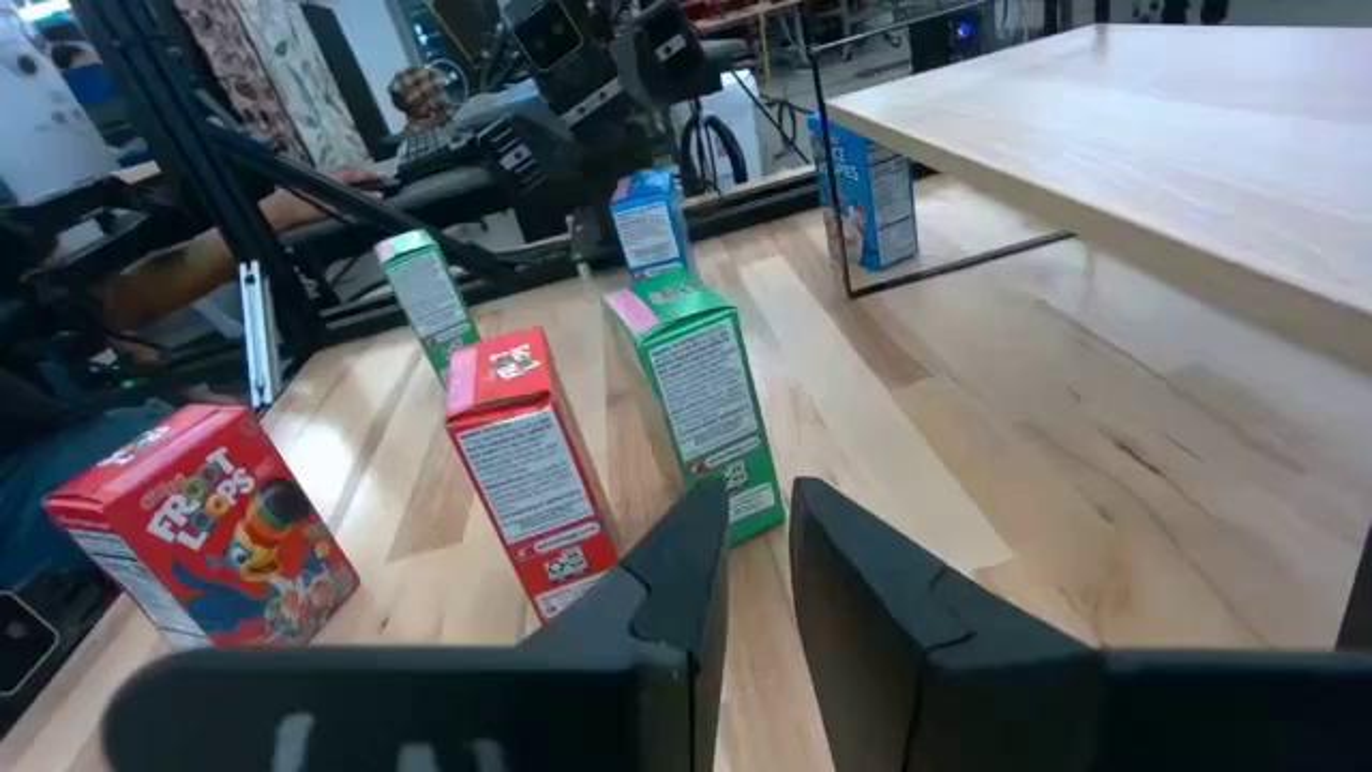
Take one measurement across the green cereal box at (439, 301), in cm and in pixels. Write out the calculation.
True span ≈ 4.3 cm
Edges: (408, 316), (460, 291)
Apparent span = √((460 − 408)² + (316 − 291)²) = 58 px
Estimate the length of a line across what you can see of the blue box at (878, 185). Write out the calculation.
True span ≈ 7.3 cm
Edges: (822, 195), (911, 180)
Apparent span = √((911 − 822)² + (195 − 180)²) = 90 px
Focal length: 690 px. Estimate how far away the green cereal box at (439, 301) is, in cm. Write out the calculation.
Depth = focal length × true span ÷ apparent span = 690 × 4.3 ÷ 58 = 51.2 cm
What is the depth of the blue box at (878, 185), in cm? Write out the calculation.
Depth = focal length × true span ÷ apparent span = 690 × 7.3 ÷ 90 = 56.0 cm
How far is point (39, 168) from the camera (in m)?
3.21
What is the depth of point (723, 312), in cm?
28.8
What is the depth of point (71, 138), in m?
3.39
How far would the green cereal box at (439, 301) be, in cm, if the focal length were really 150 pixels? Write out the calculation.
Depth = focal length × true span ÷ apparent span = 150 × 4.3 ÷ 58 = 11.1 cm
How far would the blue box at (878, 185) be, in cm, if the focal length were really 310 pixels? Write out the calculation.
Depth = focal length × true span ÷ apparent span = 310 × 7.3 ÷ 90 = 25.1 cm
